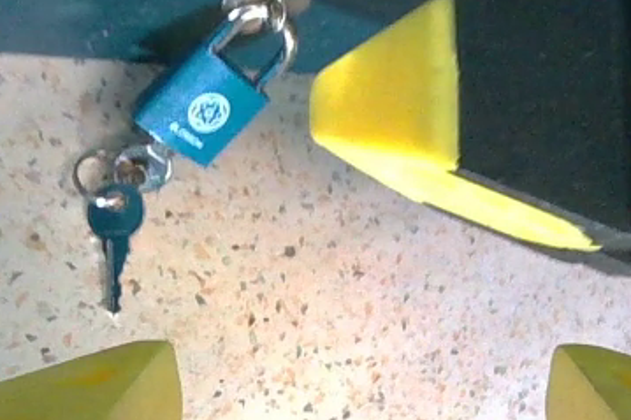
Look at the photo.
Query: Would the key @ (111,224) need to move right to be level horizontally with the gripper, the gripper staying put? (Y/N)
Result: Y.
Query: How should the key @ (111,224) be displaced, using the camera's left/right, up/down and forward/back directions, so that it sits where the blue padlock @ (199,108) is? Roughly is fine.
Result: Right by 2 centimetres / up by 3 centimetres / back by 0 centimetres.
